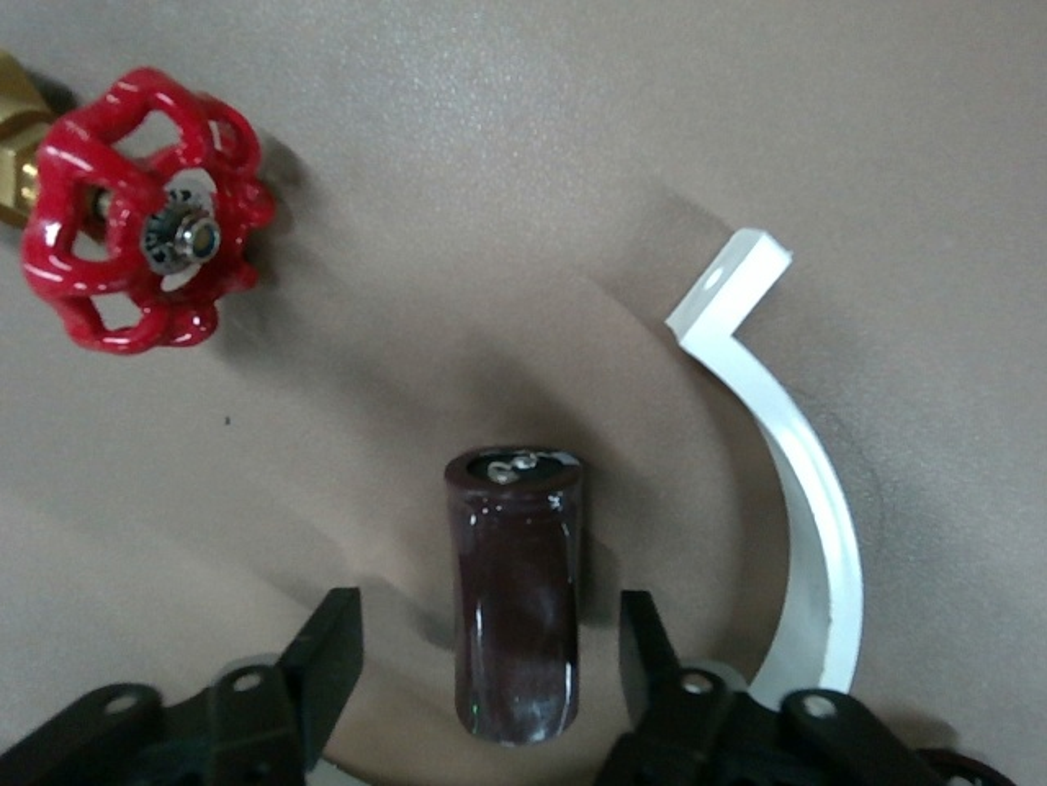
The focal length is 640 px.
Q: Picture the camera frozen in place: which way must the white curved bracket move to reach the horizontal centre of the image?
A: Left.
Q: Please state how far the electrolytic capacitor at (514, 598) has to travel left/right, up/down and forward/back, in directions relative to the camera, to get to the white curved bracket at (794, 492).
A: 2.4 inches to the right, 0.8 inches up, 0.3 inches forward.
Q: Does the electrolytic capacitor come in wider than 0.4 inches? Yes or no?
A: Yes.
